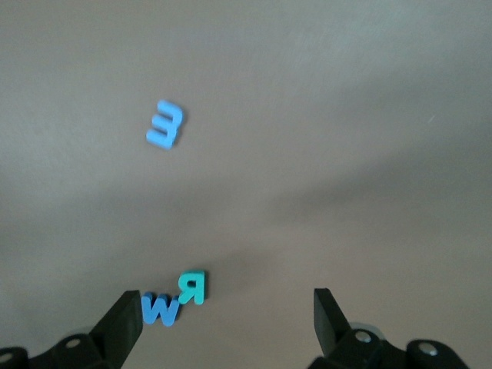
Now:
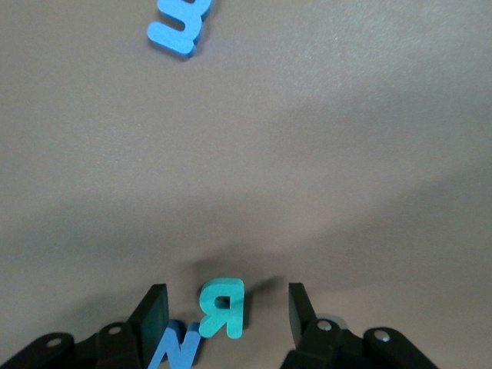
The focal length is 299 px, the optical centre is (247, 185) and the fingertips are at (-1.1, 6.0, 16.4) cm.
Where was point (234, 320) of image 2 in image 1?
[198, 293]
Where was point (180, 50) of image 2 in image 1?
[164, 145]
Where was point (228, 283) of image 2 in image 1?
[195, 273]
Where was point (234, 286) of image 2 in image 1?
[198, 274]
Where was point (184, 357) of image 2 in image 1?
[169, 315]
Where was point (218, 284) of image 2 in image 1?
[189, 273]
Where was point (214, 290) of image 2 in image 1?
[186, 277]
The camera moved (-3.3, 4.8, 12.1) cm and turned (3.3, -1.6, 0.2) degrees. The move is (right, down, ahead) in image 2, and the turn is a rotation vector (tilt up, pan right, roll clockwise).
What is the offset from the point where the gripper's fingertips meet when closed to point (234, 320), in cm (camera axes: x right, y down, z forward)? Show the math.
Match in image 1: (198, 293)
Lens distortion: small
With the camera's turn undone = (198, 293) rotated by (-3.3, 1.6, -0.2) degrees = (206, 313)
Parallax in x = 206 − 234 = -28 px
Pixels from centre = 206 − 247 = -41 px
Depth = (focal length × move right − pixels from centre × move ahead) ÷ parallax = (299 × (-3.3) − (-41) × 12.1) ÷ (-28) = (-986.7 − (-496.1)) ÷ (-28) = -490.6 ÷ (-28) = 17.5 cm
Right of the camera = (x − centre x) × depth ÷ focal length = (234 − 247) × 17.5 ÷ 299 = -0.8 cm
Down from the camera = (y − centre y) × depth ÷ focal length = (320 − 185) × 17.5 ÷ 299 = 7.9 cm
From the fingertips = (right, down, depth) − fingertips = (-0.8, 7.9, 17.5) − (-1.1, 6.0, 16.4) = (0.3, 1.9, 1.1) cm
Between the fingers? no
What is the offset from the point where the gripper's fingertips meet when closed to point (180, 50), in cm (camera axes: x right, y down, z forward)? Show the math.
Match in image 1: (164, 145)
Lens distortion: small
With the camera's turn undone = (164, 145) rotated by (-3.3, 1.6, -0.2) degrees = (173, 163)
Parallax in y = 163 − 50 = 113 px
Pixels from centre = 163 − 185 = -22 px
Depth = (focal length × move down − pixels from centre × move ahead) ÷ parallax = (299 × 4.8 − (-22) × 12.1) ÷ 113 = (1435.2 − (-266.2)) ÷ 113 = 1701.4 ÷ 113 = 15.1 cm
Right of the camera = (x − centre x) × depth ÷ focal length = (180 − 247) × 15.1 ÷ 299 = -3.4 cm
Down from the camera = (y − centre y) × depth ÷ focal length = (50 − 185) × 15.1 ÷ 299 = -6.8 cm
From the fingertips = (right, down, depth) − fingertips = (-3.4, -6.8, 15.1) − (-1.1, 6.0, 16.4) = (-2.3, -12.8, -1.3) cm
Between the fingers? no
